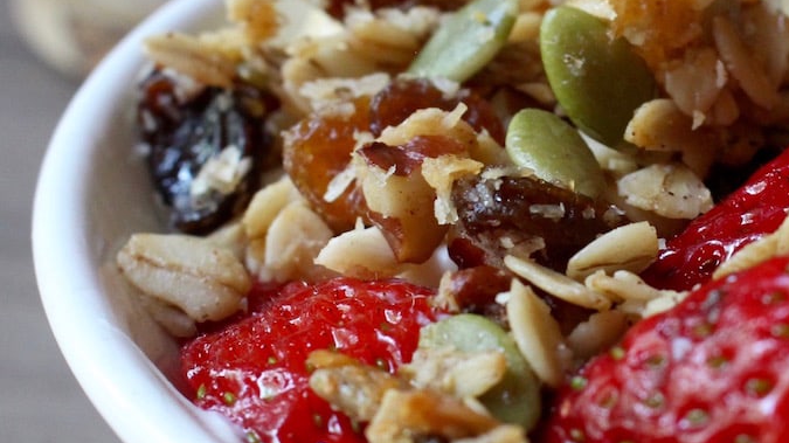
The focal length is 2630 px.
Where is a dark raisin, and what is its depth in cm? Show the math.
Location: (523, 219)
Endpoints: (456, 215), (621, 222)
Size in the image = sqrt((621 - 456)**2 + (222 - 215)**2) = 165 px
Actual size ~ 1.3 cm
Distance from the camera = focal length * actual size / size in the image = 2630 * 1.3 / 165 = 20.7 cm
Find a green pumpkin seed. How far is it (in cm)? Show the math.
Location: (593, 73)
Endpoints: (553, 8), (624, 138)
Size in the image = sqrt((624 - 553)**2 + (138 - 8)**2) = 148 px
Actual size ~ 1.2 cm
Distance from the camera = focal length * actual size / size in the image = 2630 * 1.2 / 148 = 21.3 cm
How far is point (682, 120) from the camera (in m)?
0.219
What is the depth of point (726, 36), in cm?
22.2
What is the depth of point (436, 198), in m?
0.208
